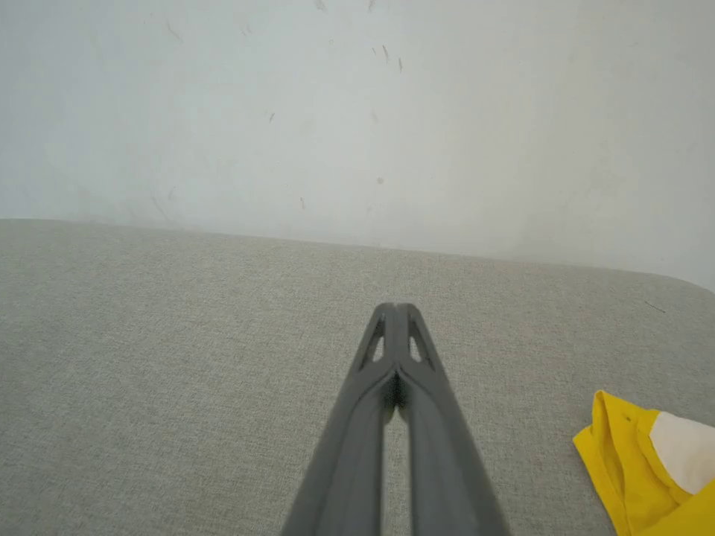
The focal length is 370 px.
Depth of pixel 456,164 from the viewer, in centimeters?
51.9 cm
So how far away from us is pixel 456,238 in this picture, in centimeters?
58.1 cm
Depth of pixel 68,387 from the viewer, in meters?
0.279 m
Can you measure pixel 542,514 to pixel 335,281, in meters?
0.269 m
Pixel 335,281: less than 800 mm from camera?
yes
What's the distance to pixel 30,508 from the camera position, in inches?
8.5 in
